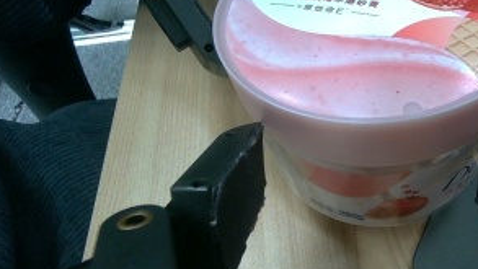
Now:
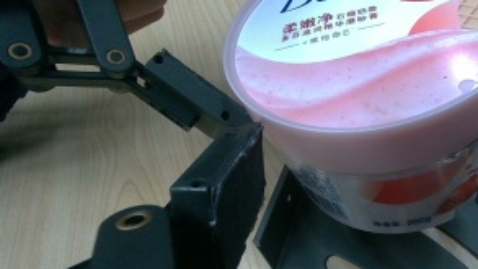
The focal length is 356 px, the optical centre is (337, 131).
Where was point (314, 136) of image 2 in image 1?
moved
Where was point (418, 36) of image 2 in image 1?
moved
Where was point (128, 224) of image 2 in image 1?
on the gripper
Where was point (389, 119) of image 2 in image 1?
moved
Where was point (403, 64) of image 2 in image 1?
moved
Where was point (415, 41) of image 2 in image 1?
moved
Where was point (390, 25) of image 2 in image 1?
moved
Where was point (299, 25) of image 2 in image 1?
moved
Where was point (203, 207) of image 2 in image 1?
on the gripper
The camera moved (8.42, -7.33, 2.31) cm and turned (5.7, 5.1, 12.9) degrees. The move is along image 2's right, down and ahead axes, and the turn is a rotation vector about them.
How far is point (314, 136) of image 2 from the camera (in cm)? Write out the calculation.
Same point in image 1: it moved, so can't triangulate
Depth by eye ≈ 7.8 cm
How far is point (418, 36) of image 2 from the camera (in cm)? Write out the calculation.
Same point in image 1: it moved, so can't triangulate
Depth by eye ≈ 8.6 cm
